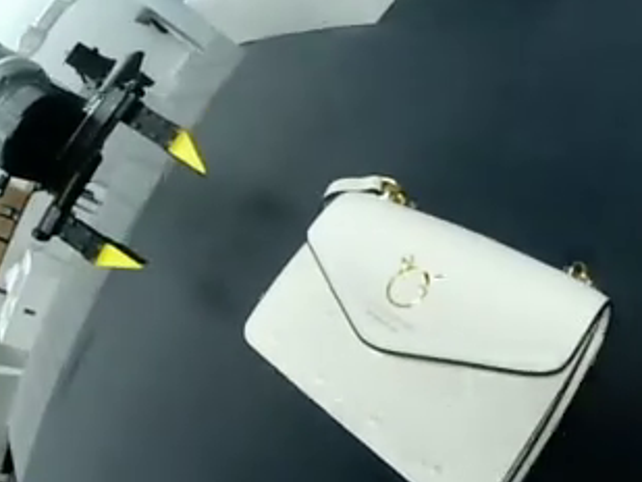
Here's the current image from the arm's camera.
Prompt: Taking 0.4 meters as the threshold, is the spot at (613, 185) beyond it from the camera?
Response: nope

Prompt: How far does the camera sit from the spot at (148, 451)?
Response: 0.400 meters

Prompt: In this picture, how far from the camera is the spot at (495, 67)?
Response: 0.359 meters

